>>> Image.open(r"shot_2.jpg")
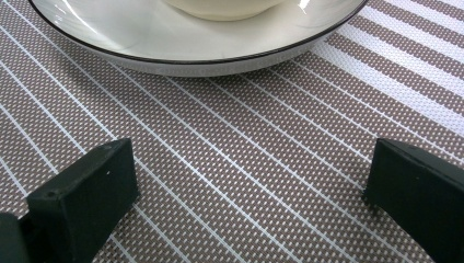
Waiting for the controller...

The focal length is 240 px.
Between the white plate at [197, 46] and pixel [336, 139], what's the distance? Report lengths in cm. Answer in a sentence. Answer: My estimate is 8.0 centimetres.
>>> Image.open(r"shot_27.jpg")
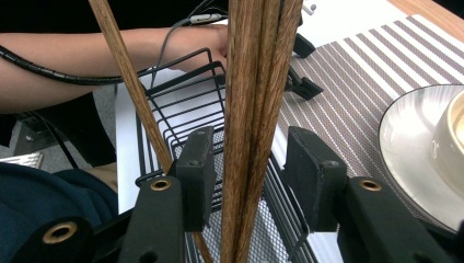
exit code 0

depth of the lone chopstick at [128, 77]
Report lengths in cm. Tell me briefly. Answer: 10.3 centimetres or so.
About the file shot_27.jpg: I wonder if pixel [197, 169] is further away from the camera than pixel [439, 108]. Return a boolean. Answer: False
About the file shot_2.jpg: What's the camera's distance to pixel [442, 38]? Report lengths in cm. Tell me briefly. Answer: Looks like 13.3 centimetres.
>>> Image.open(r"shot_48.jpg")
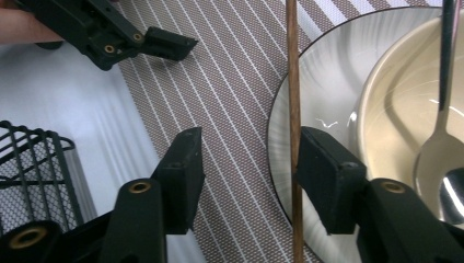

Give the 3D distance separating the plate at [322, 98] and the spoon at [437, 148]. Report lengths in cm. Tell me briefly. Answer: roughly 7.1 centimetres
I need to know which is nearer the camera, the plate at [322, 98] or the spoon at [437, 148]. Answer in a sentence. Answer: The spoon is closest.
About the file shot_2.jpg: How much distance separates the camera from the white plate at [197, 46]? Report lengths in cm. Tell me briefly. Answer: Maybe 11.9 centimetres.
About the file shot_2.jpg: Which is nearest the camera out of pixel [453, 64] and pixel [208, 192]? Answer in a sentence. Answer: Pixel [208, 192] is the nearer one.
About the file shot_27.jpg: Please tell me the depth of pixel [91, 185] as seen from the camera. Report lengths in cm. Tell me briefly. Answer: Estimated at 34.6 centimetres.
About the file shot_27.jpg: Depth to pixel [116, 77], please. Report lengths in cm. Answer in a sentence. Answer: That's 31.8 centimetres.
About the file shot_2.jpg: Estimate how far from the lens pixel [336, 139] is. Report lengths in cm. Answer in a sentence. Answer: The depth is 10.5 centimetres.
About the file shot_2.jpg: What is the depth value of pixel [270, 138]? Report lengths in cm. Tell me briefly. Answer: Looks like 10.5 centimetres.
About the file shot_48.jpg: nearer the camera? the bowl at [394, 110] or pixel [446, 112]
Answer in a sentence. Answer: Pixel [446, 112] is the nearer one.
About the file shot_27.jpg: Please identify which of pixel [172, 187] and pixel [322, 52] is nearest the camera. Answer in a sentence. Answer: Pixel [172, 187] is closer.
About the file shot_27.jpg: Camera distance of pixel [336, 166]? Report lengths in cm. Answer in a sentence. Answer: The camera is 7.2 centimetres from pixel [336, 166].
